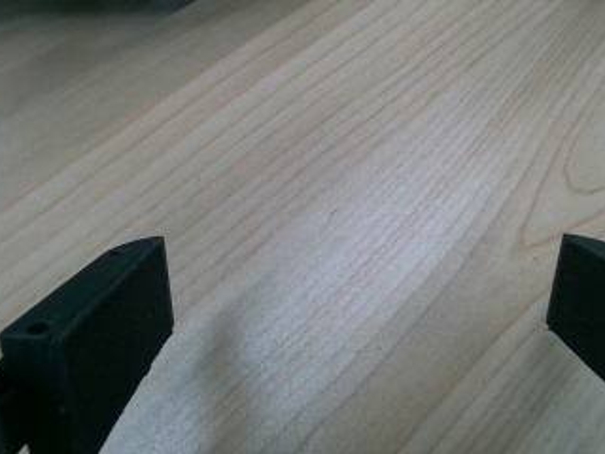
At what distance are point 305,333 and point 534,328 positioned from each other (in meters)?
0.068

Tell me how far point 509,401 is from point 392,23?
6.18 inches

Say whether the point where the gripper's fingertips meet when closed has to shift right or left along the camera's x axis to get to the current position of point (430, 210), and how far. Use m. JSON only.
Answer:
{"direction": "right", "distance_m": 0.030}

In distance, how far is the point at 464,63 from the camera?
16.7 cm

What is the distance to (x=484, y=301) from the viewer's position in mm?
124

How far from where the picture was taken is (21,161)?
0.512 feet

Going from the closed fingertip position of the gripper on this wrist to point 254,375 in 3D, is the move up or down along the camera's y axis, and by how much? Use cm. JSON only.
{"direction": "down", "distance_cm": 3.5}

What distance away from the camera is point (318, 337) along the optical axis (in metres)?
0.122

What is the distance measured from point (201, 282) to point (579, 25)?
0.617ft

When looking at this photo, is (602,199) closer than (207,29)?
Yes

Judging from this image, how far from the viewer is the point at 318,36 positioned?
0.594 feet

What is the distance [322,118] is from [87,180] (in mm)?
89

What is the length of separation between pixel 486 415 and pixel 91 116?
174 millimetres

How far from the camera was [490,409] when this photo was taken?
110mm

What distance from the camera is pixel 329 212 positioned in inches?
5.48

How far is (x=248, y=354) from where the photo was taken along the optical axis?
122 millimetres

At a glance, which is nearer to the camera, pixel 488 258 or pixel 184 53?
pixel 488 258

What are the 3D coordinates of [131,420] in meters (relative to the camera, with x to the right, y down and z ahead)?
(-0.047, 0.054, 0.115)

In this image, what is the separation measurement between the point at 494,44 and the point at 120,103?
6.20 inches

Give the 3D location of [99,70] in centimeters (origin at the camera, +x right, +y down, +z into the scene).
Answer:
(-8.7, -6.7, 17.8)

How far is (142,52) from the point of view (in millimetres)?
183

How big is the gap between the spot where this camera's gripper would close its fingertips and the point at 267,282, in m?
0.032

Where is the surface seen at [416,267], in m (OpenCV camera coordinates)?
(0.037, 0.013, 0.131)

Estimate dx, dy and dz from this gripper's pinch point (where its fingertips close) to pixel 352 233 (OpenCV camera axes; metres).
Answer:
(0.004, -0.005, 0.023)
